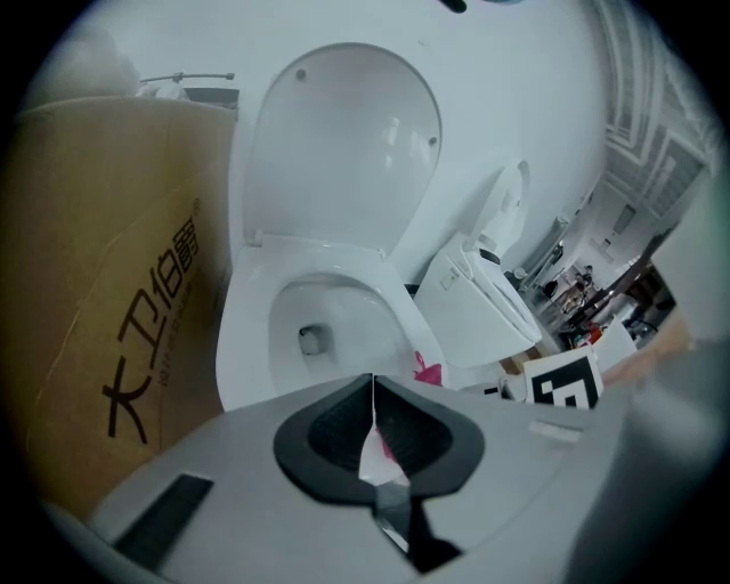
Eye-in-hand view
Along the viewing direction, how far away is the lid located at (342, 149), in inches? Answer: Maybe 10.0 in.
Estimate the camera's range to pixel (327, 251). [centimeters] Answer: Around 36.6 cm.
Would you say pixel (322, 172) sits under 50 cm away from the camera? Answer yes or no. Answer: yes
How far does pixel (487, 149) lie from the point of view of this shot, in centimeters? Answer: Pixel (487, 149) sits about 54.0 cm away.
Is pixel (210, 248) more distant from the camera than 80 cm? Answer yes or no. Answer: no
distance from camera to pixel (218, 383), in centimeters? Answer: Maybe 13.8 cm.
